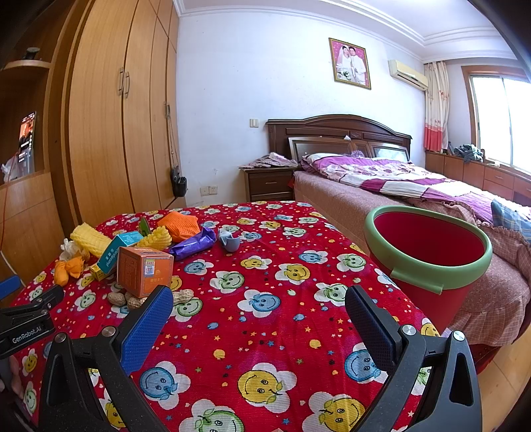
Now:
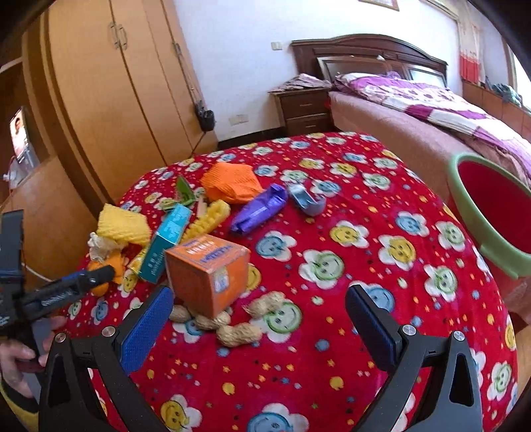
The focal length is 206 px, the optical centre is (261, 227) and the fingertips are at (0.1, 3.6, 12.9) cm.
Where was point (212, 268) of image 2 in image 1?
[145, 255]
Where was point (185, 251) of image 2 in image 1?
[132, 248]
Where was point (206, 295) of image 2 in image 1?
[137, 276]
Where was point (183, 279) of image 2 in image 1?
[125, 267]
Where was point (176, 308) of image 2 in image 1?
[115, 293]
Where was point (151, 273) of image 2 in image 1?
[106, 265]
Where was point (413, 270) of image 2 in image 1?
[303, 284]
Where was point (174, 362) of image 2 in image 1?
[102, 328]
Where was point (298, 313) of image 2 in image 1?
[200, 304]
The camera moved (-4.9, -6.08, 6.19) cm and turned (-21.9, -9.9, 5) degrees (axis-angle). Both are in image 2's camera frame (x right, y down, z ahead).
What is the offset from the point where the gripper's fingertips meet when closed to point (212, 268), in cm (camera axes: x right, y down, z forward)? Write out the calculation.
Same point in image 1: (145, 255)
Lens distortion: significant, but it mostly cancels in the depth
Without the rotation = (145, 255) rotated by (21.9, 9.9, -5) degrees = (186, 184)
Disparity in y = 184 - 268 = -84 px
Pixels from centre = 184 - 227 = -43 px
Depth = (focal length × move down - pixels from centre × move ahead) / disparity = (206 × (-6.08) - (-43) × 6.19) / (-84) = (-1252.48 - (-266.17)) / (-84) = -986.31 / (-84) = 11.7 cm
Right of the camera = (x - centre x) × depth / focal length = (212 - 261) × 11.7 / 206 = -2.8 cm
Down from the camera = (y - centre y) × depth / focal length = (268 - 227) × 11.7 / 206 = 2.3 cm
Offset = (right, down, depth) - fingertips = (-2.8, 2.3, 11.7) - (0.1, 3.6, 12.9) = (-2.9, -1.3, -1.2) cm
Between the fingers? maybe
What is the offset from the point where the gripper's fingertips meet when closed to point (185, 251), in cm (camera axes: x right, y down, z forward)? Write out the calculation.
Same point in image 1: (132, 248)
Lens distortion: too large to triangulate
Depth ≈ 14.3 cm
Right of the camera ≈ -5.6 cm
Down from the camera ≈ 1.8 cm
Offset = (right, down, depth) - fingertips = (-5.6, 1.8, 14.3) - (0.1, 3.6, 12.9) = (-5.7, -1.8, 1.4) cm
Between the fingers? no
